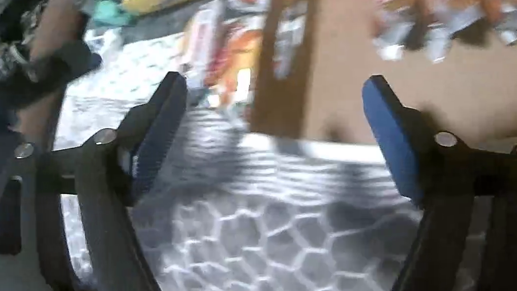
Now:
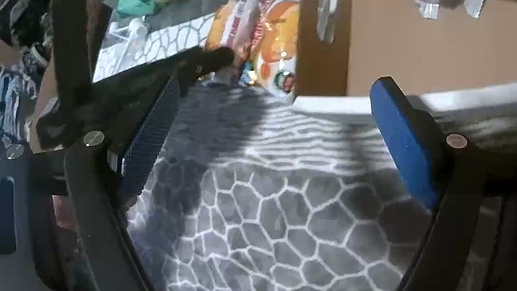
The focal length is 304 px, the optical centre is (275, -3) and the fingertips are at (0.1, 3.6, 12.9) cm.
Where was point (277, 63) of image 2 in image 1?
[237, 93]
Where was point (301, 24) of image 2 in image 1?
[261, 57]
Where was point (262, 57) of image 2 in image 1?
[224, 84]
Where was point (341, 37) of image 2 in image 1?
[300, 72]
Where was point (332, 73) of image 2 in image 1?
[289, 107]
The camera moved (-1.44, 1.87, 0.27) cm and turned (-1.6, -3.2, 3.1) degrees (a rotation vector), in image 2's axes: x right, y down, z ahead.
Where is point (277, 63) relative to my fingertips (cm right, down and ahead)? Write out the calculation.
Same point in image 1: (237, 93)
Lens distortion: too large to triangulate
Estimated depth ~ 22.6 cm
Right of the camera = (x - centre x) * depth / focal length = (277 - 275) * 22.6 / 304 = 0.1 cm
Down from the camera = (y - centre y) * depth / focal length = (63 - (-3)) * 22.6 / 304 = 4.9 cm
From the fingertips = (right, down, depth) - fingertips = (0.1, 4.9, 22.6) - (0.1, 3.6, 12.9) = (0.0, 1.3, 9.7) cm
Would closing now pinch that exact spot? no
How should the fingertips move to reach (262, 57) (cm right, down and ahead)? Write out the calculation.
Same point in image 1: (224, 84)
Lens distortion: too large to triangulate
Estimated depth ~ 23.8 cm
Right of the camera = (x - centre x) * depth / focal length = (262 - 275) * 23.8 / 304 = -1.0 cm
Down from the camera = (y - centre y) * depth / focal length = (57 - (-3)) * 23.8 / 304 = 4.7 cm
From the fingertips = (right, down, depth) - fingertips = (-1.0, 4.7, 23.8) - (0.1, 3.6, 12.9) = (-1.1, 1.1, 10.9) cm
Would closing now pinch that exact spot? no
